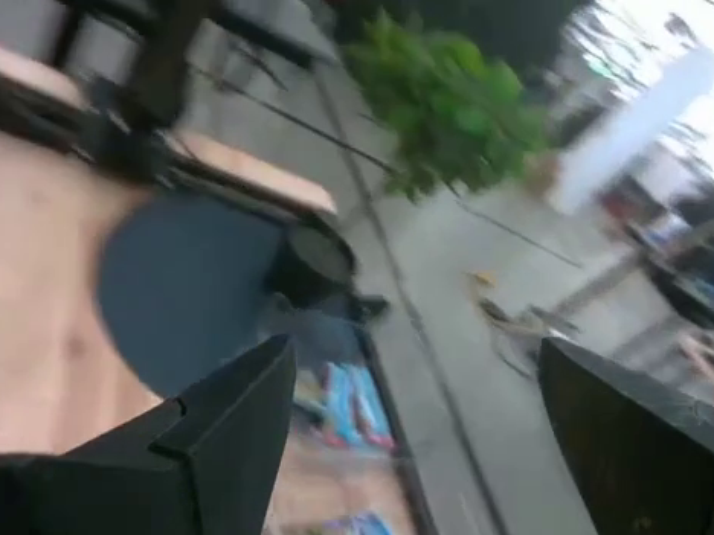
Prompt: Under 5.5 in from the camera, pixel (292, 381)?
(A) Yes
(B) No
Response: (A)

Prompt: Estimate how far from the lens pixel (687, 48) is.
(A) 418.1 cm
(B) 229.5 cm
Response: (A)

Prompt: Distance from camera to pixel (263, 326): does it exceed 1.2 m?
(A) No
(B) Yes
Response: (A)

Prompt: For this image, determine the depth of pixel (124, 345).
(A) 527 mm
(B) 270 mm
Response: (A)

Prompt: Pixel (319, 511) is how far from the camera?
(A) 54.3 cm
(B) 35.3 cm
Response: (A)

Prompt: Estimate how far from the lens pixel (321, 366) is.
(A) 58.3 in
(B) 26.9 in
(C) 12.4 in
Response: (B)

